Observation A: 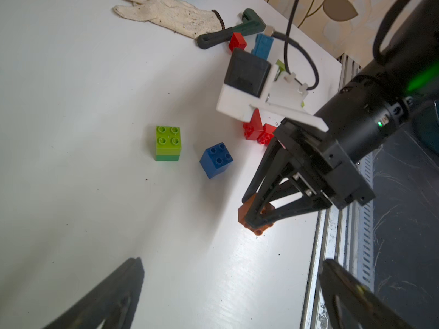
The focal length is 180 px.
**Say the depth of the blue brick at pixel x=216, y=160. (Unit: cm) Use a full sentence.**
Looking through the camera, the blue brick at pixel x=216, y=160 is about 25.6 cm away.

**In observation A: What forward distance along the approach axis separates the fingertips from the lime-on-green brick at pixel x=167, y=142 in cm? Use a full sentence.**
Along where the gripper points, the separation between its tips and the lime-on-green brick at pixel x=167, y=142 is 16.4 cm.

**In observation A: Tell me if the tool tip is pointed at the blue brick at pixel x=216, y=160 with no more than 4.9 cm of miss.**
yes

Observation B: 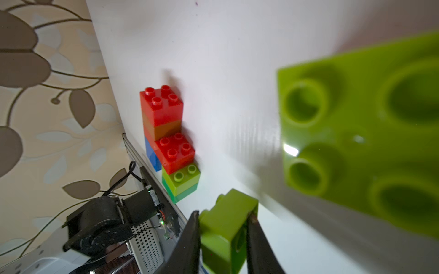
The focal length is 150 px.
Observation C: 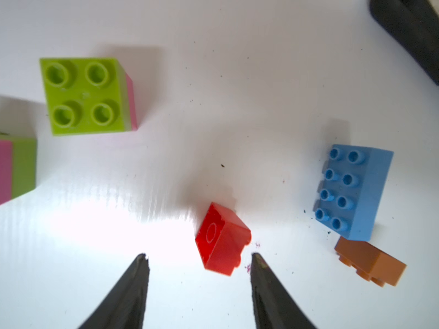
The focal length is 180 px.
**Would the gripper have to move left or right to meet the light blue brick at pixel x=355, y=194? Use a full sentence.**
The side of the gripper that the light blue brick at pixel x=355, y=194 is on is the right.

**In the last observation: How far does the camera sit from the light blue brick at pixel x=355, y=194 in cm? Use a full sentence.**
Along the camera's viewing axis, the light blue brick at pixel x=355, y=194 is 13.7 cm out.

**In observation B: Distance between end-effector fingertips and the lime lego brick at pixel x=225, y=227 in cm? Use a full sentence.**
The lime lego brick at pixel x=225, y=227 is located 1.2 cm from the end effector's fingertips.

